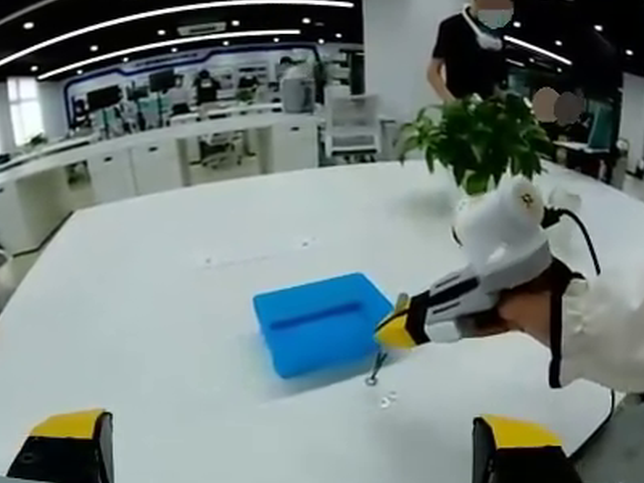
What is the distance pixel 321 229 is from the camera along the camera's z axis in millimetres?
767

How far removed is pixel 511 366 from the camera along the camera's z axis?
1.248ft

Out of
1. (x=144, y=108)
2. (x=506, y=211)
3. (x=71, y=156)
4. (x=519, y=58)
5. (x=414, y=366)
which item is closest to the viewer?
(x=506, y=211)

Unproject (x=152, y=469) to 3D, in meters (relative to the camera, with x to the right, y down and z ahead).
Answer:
(-0.168, 0.231, 0.257)

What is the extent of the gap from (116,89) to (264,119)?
10.599ft

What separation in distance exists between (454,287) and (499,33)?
165.0cm

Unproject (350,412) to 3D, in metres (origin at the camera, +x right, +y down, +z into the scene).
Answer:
(0.033, 0.186, 0.338)

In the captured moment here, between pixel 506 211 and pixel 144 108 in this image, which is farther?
pixel 144 108

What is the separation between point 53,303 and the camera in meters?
0.50

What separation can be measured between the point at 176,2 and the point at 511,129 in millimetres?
4978

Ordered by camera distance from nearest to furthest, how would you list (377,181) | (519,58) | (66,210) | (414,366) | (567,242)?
1. (414,366)
2. (567,242)
3. (377,181)
4. (66,210)
5. (519,58)

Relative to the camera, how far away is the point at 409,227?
2.533ft

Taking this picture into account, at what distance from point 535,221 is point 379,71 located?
386.9cm

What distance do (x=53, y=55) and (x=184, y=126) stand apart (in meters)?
4.21

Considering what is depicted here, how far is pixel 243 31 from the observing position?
4969mm

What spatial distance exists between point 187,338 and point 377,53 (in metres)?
3.87

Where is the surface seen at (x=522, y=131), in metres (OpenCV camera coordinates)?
(0.450, -0.247, 0.638)

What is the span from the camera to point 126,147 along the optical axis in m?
2.29

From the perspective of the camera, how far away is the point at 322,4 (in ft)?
14.60

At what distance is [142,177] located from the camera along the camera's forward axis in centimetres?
243.0

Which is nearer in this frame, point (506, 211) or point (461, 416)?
point (506, 211)

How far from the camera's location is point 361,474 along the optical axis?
0.27 meters

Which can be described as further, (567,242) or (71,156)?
(71,156)
